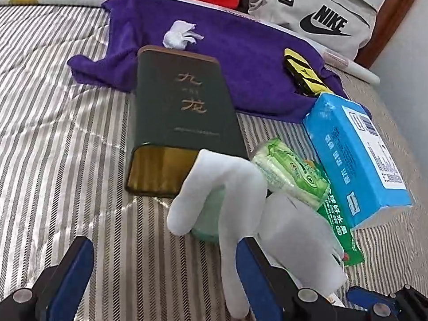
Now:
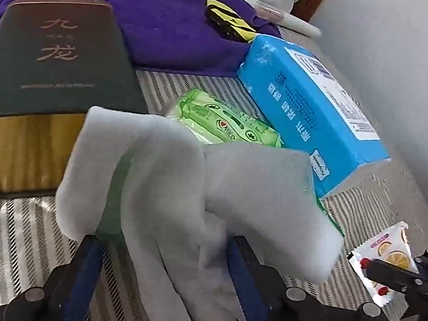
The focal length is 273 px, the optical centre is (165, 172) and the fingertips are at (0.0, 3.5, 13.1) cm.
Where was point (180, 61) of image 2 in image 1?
[260, 107]
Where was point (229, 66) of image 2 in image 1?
[297, 115]
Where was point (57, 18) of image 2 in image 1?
[186, 72]
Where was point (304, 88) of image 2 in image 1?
[351, 143]
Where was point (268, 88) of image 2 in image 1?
[325, 138]
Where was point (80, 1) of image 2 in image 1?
[196, 56]
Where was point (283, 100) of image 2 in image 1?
[335, 149]
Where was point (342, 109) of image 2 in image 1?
[377, 163]
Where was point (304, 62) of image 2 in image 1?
[355, 120]
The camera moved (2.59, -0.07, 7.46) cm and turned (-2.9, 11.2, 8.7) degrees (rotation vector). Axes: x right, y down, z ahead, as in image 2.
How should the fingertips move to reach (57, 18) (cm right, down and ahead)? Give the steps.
Match in image 1: (186, 72)
Lens distortion: too large to triangulate
Depth ≈ 13.2 cm
Right of the camera ≈ -6.3 cm
Down from the camera ≈ -9.0 cm
Offset = (right, down, depth) − fingertips = (-6.3, -9.0, 13.2) − (0.0, 3.5, 13.1) = (-6.3, -12.5, 0.1) cm
Would closing now pinch that exact spot? no
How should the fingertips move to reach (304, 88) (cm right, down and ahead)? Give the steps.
Match in image 1: (351, 143)
Lens distortion: too large to triangulate
Depth ≈ 19.4 cm
Right of the camera ≈ 11.4 cm
Down from the camera ≈ -6.8 cm
Offset = (right, down, depth) − fingertips = (11.4, -6.8, 19.4) − (0.0, 3.5, 13.1) = (11.4, -10.3, 6.3) cm
Would closing now pinch that exact spot? no
